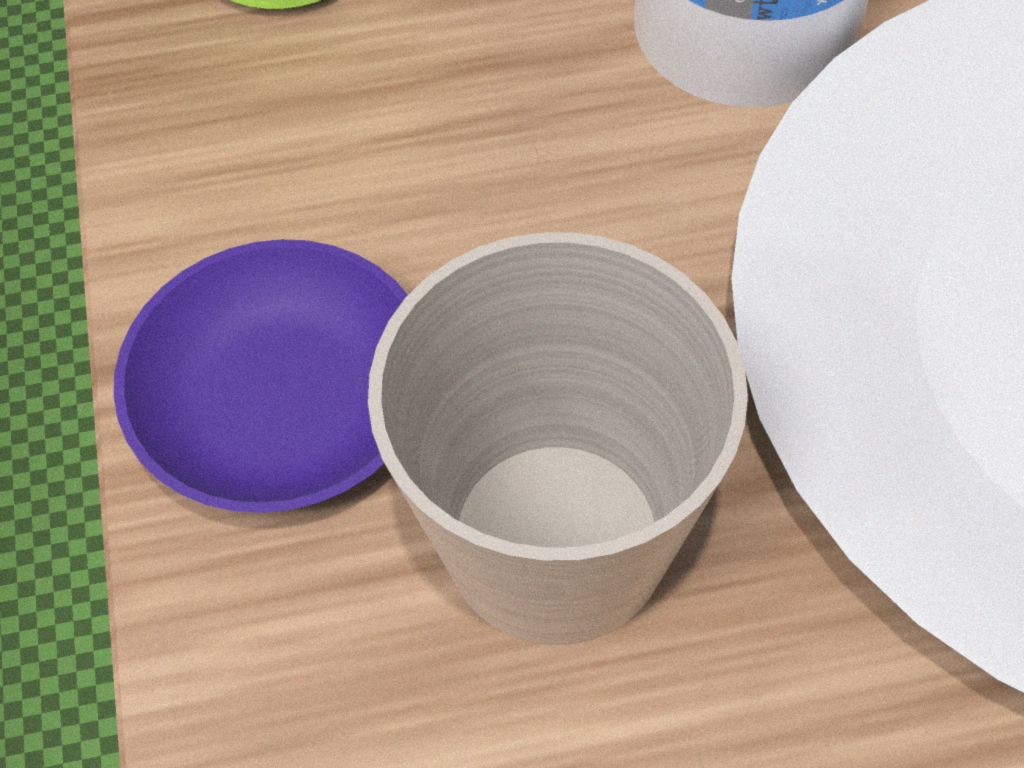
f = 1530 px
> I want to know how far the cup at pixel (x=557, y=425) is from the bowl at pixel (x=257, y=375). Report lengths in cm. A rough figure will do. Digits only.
9
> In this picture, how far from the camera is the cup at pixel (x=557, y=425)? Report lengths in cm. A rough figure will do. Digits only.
43
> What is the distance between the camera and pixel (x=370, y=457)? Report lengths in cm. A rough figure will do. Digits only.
42
